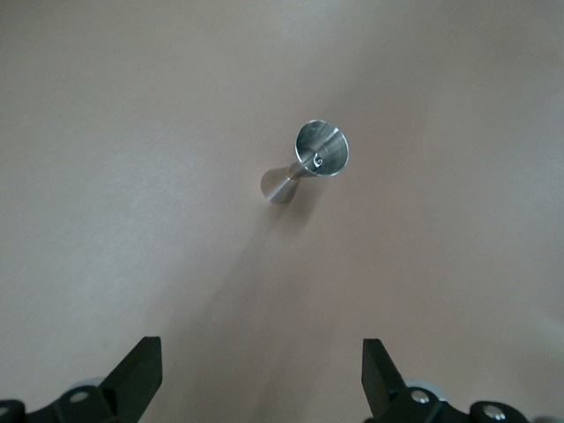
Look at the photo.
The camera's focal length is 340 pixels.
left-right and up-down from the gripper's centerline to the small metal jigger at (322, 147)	Right 42 mm; up 108 mm
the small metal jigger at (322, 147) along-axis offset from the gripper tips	136 mm
